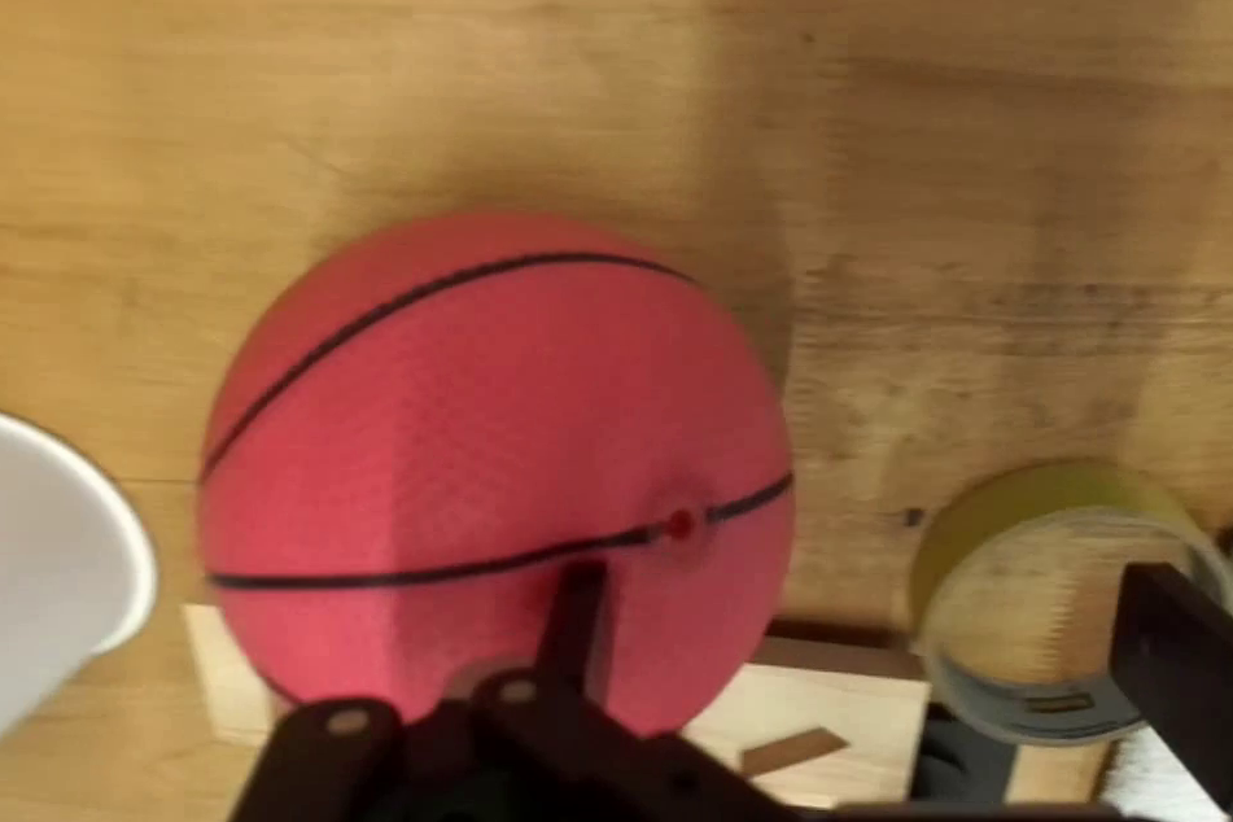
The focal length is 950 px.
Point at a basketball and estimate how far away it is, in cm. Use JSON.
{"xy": [494, 418], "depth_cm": 15.2}
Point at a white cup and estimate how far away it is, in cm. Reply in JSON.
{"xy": [4, 571], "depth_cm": 24.0}
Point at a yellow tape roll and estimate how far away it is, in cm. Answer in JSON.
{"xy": [1065, 493], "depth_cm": 24.5}
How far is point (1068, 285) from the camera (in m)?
0.233
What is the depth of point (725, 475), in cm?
17.2
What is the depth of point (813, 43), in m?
0.209
